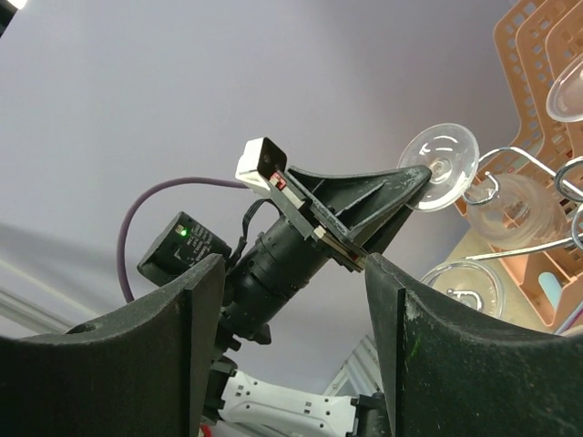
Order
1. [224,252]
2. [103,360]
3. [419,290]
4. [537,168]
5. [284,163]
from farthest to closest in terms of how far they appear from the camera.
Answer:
1. [537,168]
2. [284,163]
3. [224,252]
4. [419,290]
5. [103,360]

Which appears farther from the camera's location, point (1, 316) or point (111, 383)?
point (1, 316)

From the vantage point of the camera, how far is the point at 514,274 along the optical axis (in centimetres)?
55.8

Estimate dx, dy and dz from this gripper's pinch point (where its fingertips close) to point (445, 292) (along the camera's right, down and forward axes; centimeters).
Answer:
(10.1, 3.1, 9.1)

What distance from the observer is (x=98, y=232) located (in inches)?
28.42

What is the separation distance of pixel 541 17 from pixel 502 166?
26.5 cm

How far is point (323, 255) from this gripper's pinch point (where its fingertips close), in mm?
150

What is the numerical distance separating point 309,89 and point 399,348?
663 millimetres

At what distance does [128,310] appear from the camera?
9.0 cm

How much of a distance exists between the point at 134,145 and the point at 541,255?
0.709 metres

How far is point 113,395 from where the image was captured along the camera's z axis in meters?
0.062

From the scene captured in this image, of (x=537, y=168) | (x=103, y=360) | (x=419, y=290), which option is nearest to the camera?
(x=103, y=360)

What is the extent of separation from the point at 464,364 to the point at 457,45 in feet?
2.661

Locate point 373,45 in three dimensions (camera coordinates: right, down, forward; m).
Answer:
(0.148, -0.347, 0.691)

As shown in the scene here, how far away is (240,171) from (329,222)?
113mm

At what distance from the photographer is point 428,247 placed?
801 mm

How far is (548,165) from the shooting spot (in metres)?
0.605

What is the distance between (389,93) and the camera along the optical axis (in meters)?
0.717

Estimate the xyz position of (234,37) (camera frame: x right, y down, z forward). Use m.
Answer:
(-0.116, -0.343, 0.656)

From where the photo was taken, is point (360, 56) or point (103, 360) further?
point (360, 56)

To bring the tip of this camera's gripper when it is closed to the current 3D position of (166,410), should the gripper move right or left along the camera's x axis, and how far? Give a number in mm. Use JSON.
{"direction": "left", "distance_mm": 30}

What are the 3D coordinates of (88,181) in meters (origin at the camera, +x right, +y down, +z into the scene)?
(-0.407, -0.081, 0.692)

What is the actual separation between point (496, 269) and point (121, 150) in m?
0.732

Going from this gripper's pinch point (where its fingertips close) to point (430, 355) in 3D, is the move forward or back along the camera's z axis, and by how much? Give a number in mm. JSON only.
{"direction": "back", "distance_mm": 70}

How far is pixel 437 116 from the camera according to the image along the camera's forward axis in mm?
743

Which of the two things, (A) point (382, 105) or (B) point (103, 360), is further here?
(A) point (382, 105)

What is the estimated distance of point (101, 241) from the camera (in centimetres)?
72.8
